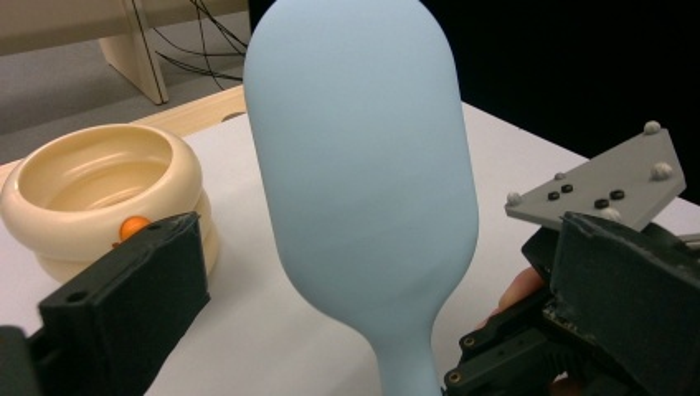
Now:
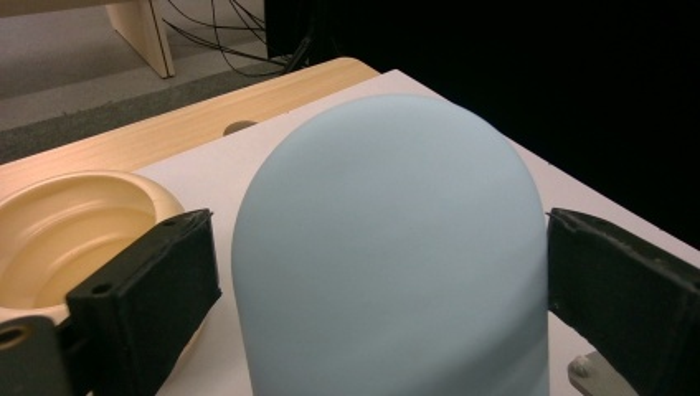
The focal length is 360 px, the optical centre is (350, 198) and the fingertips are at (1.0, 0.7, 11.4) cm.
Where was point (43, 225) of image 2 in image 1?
[78, 172]
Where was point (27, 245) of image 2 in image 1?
[63, 190]
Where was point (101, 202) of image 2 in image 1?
[127, 155]
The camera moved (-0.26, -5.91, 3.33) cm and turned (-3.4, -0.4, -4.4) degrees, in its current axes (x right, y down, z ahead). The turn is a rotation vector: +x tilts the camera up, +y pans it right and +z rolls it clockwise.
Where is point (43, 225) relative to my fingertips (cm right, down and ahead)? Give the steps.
Same point in image 1: (78, 172)
Lens distortion: small
With the camera's turn undone = (78, 172) rotated by (3.4, 0.4, 4.4) degrees = (83, 130)
Shift in y = 130 − 225 = -95 px
Pixels from centre = 130 − 198 = -68 px
Depth = (focal length × move down − pixels from centre × move ahead) ÷ shift = (360 × (-5.91) − (-68) × 3.33) ÷ (-95) = (-2127.6 − (-226.44)) ÷ (-95) = -1901.16 ÷ (-95) = 20.0 cm
Right of the camera ≈ -17.3 cm
Down from the camera ≈ 1.5 cm
From the fingertips = (right, down, depth) − fingertips = (-17.3, 1.5, 20.0) − (1.0, 0.7, 11.4) = (-18.3, 0.8, 8.6) cm
Would closing now pinch that exact spot? no
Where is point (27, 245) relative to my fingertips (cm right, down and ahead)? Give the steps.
Same point in image 1: (63, 190)
Lens distortion: small
With the camera's turn undone = (63, 190) rotated by (3.4, 0.4, 4.4) degrees = (68, 147)
Shift in y = 147 − 245 = -98 px
Pixels from centre = 147 − 198 = -51 px
Depth = (focal length × move down − pixels from centre × move ahead) ÷ shift = (360 × (-5.91) − (-51) × 3.33) ÷ (-98) = (-2127.6 − (-169.83)) ÷ (-98) = -1957.77 ÷ (-98) = 20.0 cm
Right of the camera ≈ -18.2 cm
Down from the camera ≈ 2.6 cm
From the fingertips = (right, down, depth) − fingertips = (-18.2, 2.6, 20.0) − (1.0, 0.7, 11.4) = (-19.2, 1.9, 8.6) cm
Would closing now pinch that exact spot? no
